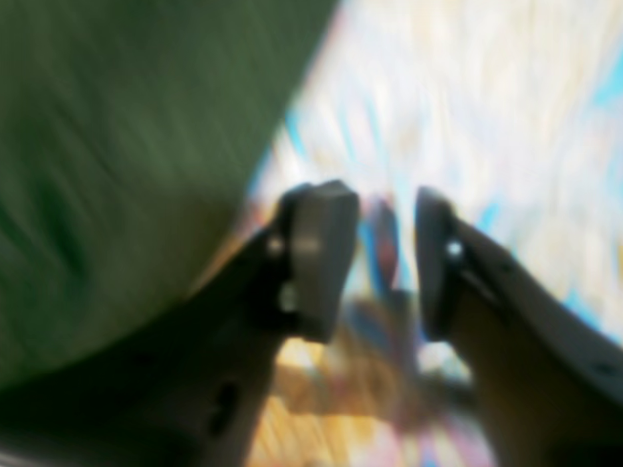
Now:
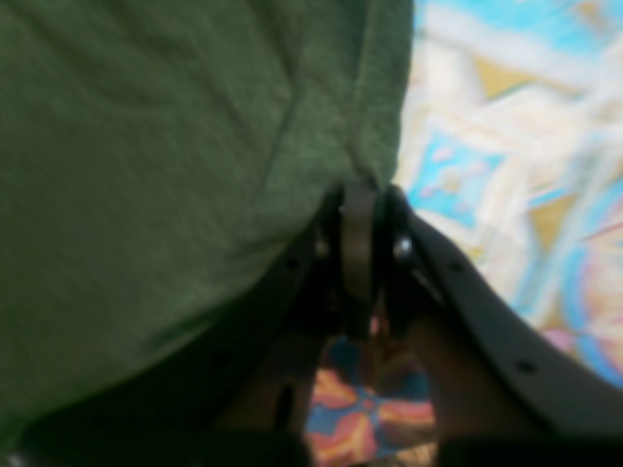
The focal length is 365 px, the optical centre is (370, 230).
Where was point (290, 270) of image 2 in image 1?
on the gripper
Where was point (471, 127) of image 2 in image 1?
[617, 303]
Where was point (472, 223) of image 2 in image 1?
hidden
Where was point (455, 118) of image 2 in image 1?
[605, 291]
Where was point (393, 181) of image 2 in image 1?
hidden
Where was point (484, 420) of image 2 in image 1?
on the gripper
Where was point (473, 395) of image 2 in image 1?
on the gripper
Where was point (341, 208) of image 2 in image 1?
on the gripper
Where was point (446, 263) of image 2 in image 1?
on the gripper
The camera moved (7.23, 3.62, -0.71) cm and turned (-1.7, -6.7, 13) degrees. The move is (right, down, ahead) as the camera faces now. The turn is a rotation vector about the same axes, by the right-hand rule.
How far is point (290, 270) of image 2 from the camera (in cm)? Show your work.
In image 1: it moves with the camera, so can't triangulate
Depth by eye ≈ 8.3 cm
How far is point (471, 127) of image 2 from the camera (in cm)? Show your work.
In image 1: (617, 303)
Lens distortion: small
Without the rotation = (617, 303) rotated by (1.7, 6.7, -13) degrees = (694, 231)
Shift in x = 694 - 471 = 223 px
Pixels from centre = 694 - 370 = 324 px
Depth = (focal length × move right - pixels from centre × move ahead) / shift = (365 × 7.23 - 324 × (-0.71)) / 223 = (2638.95 - (-230.04)) / 223 = 2868.99 / 223 = 12.9 cm
